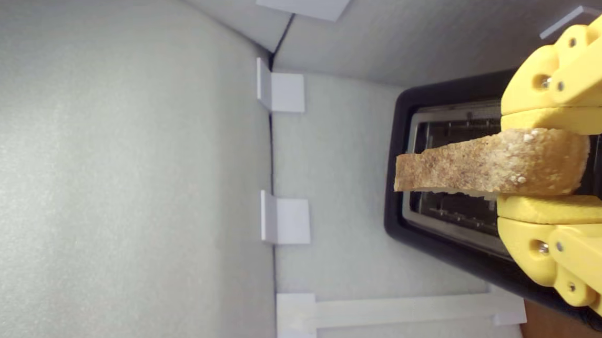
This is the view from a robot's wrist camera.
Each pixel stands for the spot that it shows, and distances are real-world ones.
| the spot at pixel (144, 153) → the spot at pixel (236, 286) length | 20.1 centimetres. |
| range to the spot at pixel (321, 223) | 66.5 centimetres. |
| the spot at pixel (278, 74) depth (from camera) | 73.7 centimetres. |
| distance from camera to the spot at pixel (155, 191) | 43.5 centimetres. |
